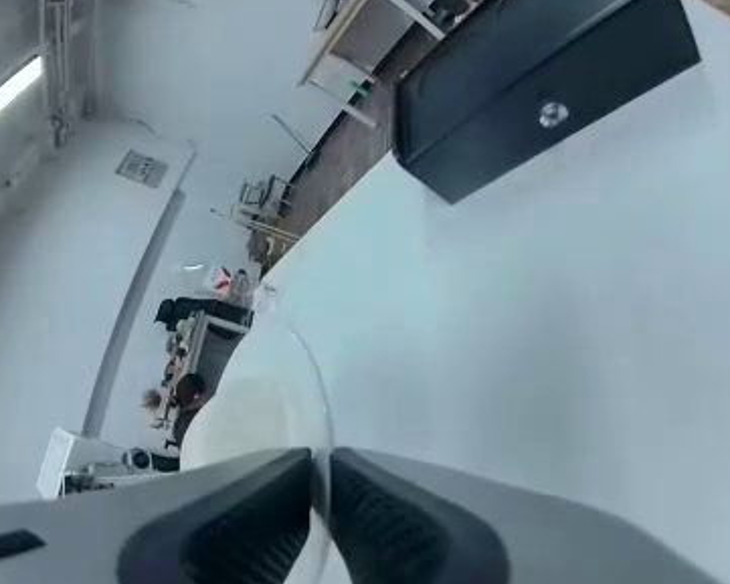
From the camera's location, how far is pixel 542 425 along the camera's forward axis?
0.530ft

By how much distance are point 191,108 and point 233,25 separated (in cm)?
99.3

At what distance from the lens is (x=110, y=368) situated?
6.469 feet

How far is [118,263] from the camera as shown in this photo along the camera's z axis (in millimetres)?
2202

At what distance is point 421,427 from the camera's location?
23.2cm

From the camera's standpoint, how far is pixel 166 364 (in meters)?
2.274

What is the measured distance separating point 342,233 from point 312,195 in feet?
8.618

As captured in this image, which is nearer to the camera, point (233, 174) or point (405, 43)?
point (405, 43)

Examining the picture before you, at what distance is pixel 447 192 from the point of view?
10.28 inches

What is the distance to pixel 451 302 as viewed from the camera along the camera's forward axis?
0.821ft

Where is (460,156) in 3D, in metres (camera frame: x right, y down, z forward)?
(0.073, -0.101, 0.220)

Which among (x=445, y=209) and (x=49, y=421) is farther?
(x=49, y=421)

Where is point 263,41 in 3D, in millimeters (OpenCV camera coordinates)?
(-817, -2243, 2183)

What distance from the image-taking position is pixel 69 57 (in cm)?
159.3

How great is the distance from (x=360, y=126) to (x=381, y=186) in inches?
95.47

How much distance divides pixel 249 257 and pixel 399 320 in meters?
3.076

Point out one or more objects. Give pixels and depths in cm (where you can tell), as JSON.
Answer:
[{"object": "black box", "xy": [551, 69], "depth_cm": 14.8}, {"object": "plate", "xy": [257, 423]}]

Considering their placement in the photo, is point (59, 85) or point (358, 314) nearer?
point (358, 314)
